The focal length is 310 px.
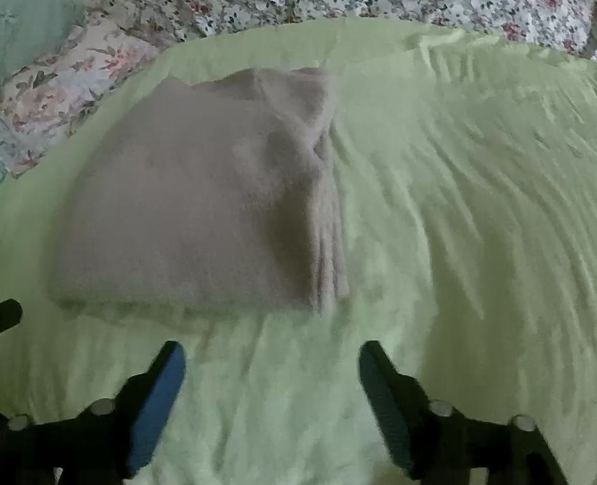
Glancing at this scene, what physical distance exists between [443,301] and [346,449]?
109 millimetres

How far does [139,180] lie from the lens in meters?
0.230

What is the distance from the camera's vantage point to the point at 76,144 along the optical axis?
1.446ft

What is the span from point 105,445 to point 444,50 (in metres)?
0.570

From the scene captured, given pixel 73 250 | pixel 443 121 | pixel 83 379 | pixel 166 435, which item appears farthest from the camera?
pixel 443 121

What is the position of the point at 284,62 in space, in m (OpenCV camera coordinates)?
(-0.015, -0.274, 0.424)

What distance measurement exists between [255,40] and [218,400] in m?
0.573

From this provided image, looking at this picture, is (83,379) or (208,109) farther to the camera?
(208,109)

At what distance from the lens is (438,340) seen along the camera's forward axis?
17.3 cm

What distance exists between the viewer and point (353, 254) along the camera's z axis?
0.218 meters

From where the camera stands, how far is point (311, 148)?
216 millimetres

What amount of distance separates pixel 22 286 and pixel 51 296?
0.267 ft

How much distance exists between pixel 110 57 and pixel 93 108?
12.5 cm

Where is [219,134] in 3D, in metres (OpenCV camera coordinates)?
(-0.063, -0.089, 0.242)

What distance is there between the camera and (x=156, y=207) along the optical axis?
0.217 metres

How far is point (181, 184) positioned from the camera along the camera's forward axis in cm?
22.3

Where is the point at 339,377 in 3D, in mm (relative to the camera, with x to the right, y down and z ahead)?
(24, 76, 167)

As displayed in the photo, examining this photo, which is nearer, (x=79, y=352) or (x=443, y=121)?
(x=79, y=352)

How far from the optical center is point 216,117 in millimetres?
259

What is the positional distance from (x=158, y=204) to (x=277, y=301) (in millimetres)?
119

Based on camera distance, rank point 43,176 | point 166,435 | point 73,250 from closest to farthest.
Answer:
point 166,435
point 73,250
point 43,176

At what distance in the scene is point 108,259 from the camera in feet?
0.664

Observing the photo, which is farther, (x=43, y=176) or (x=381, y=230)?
(x=43, y=176)
